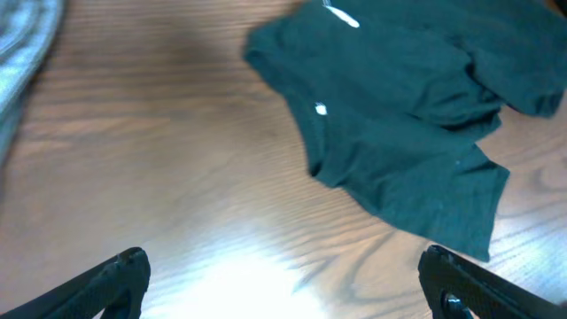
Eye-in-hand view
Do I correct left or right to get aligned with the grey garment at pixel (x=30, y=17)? Left.
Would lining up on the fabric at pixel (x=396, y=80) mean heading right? Yes.
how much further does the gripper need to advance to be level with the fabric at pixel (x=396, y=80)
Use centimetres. Approximately 29.7 cm.
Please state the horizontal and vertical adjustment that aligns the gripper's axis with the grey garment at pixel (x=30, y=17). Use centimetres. Left: 19.3 cm, then up: 7.4 cm.
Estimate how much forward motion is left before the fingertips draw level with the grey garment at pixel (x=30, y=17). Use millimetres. Approximately 170 mm.
